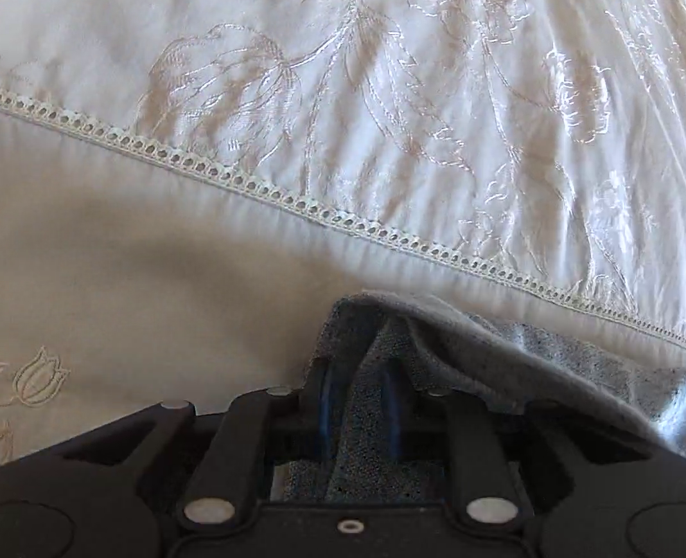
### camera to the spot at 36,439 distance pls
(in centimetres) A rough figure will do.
12 cm.

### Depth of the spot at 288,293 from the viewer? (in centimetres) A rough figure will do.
15 cm.

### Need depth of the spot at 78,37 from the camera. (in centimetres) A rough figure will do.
13 cm.

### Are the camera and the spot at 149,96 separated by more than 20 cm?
No.

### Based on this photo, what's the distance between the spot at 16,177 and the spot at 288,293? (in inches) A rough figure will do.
4 in.

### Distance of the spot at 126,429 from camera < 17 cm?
Yes.

